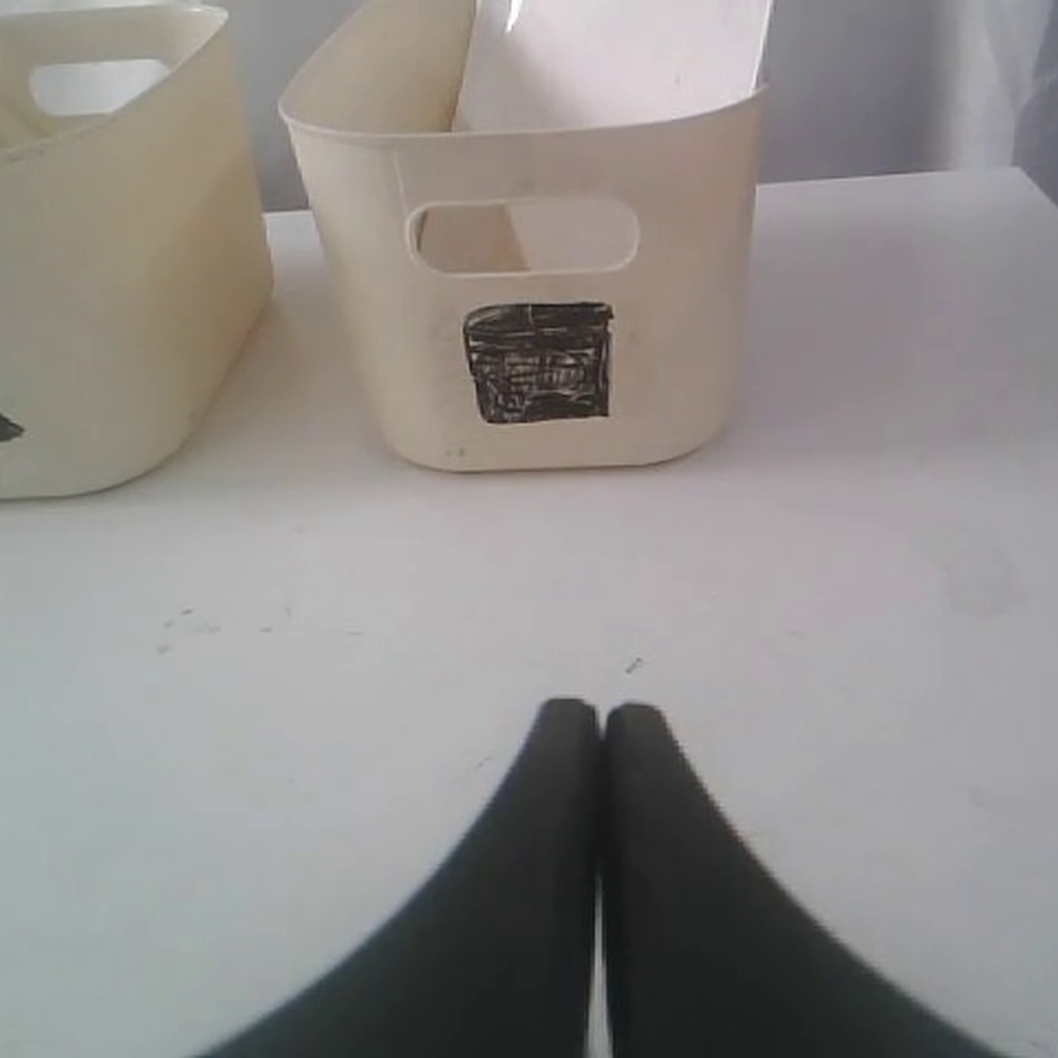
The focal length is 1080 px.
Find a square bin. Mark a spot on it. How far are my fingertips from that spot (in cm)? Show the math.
Where the fingertips would meet: at (593, 770), depth ≈ 12.0 cm
Square bin: at (668, 331), depth ≈ 39.9 cm
Ahead = object depth - fingertip depth = 39.9 - 12.0 = 27.9 cm
Right of the fingertips ≈ 2.6 cm
Down from the fingertips ≈ -8.7 cm
Straight-line distance = √(ahead² + right² + down²) = √(27.9² + 2.6² + (-8.7)²) = 29.3 cm
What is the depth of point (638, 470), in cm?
45.0
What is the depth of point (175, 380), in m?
0.47
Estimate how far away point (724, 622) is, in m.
0.37
